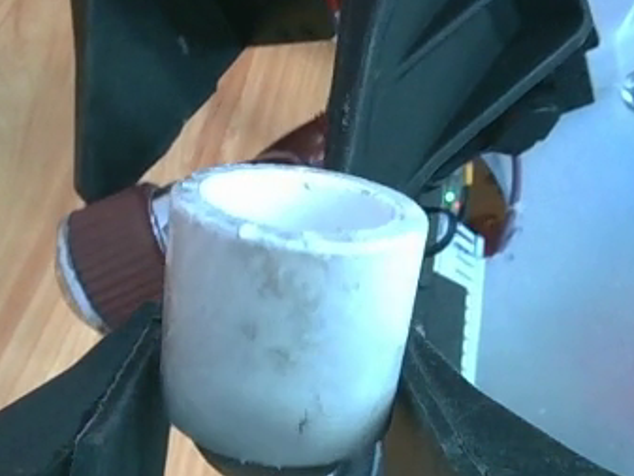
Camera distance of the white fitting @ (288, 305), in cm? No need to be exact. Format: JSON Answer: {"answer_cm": 10}
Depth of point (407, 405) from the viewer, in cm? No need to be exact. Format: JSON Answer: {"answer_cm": 11}
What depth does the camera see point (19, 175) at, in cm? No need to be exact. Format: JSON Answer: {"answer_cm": 37}
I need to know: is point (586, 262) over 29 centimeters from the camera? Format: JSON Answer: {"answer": true}
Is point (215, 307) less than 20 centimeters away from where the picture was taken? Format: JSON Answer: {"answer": true}
